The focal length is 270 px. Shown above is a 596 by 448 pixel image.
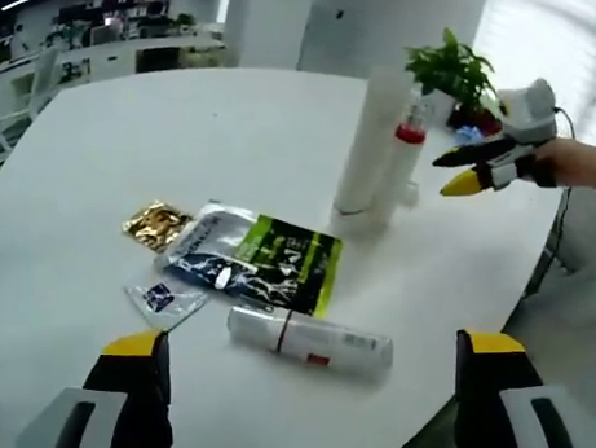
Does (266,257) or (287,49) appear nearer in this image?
(266,257)

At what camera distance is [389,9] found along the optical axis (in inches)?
79.64

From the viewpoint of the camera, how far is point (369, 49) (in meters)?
2.409

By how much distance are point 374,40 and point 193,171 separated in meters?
2.848

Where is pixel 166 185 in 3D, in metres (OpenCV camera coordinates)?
(-0.169, -0.048, 0.319)

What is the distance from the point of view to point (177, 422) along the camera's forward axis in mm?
134

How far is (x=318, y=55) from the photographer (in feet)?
9.594

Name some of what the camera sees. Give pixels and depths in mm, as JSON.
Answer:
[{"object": "gold sachet", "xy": [157, 223], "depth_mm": 267}, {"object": "black-and-lime-green packet", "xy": [259, 262], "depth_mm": 253}, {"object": "worktop", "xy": [188, 145], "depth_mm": 408}, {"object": "white tube", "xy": [308, 339], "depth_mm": 179}]

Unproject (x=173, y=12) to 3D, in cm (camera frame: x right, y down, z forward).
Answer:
(-249.1, -413.5, 376.5)

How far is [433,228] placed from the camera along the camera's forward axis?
0.356 metres

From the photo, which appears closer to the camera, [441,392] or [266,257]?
[441,392]

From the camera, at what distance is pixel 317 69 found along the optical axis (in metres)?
3.026

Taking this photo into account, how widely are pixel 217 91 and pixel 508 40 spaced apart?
7.565 feet

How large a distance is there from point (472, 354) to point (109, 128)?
0.596m

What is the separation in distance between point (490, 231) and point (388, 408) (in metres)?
0.365

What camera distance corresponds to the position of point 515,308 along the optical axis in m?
0.259

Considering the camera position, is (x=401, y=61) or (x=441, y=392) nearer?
(x=441, y=392)

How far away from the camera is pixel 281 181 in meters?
0.371
